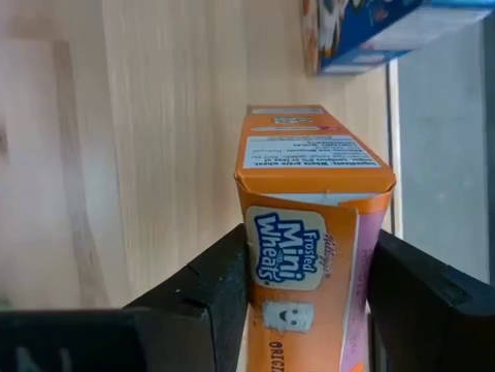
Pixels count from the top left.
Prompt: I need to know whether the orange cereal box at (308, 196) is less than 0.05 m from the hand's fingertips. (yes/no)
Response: Yes

